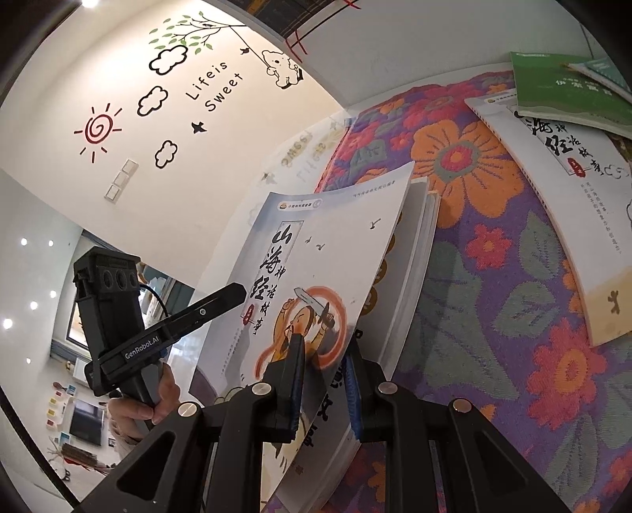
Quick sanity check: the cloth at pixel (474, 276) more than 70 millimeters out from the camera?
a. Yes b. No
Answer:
a
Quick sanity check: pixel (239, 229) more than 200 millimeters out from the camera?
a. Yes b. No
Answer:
a
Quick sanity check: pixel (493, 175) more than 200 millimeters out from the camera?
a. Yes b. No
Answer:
b
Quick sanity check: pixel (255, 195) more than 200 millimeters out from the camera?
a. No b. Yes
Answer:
b
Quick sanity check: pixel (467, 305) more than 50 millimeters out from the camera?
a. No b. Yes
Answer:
b
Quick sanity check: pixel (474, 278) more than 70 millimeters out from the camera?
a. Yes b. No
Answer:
a
